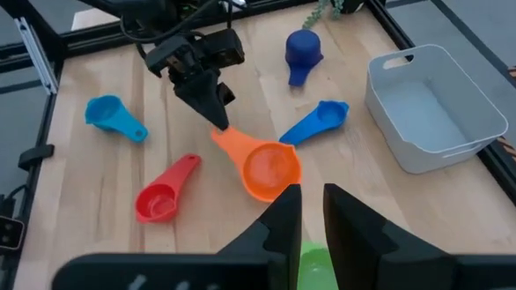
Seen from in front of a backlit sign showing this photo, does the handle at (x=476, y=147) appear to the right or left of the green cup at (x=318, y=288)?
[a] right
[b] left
[a] right
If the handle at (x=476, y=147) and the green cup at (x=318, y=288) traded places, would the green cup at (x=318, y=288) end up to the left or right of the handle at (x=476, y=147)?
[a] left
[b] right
[b] right
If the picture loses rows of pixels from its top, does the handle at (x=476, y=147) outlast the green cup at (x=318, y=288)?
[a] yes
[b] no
[b] no
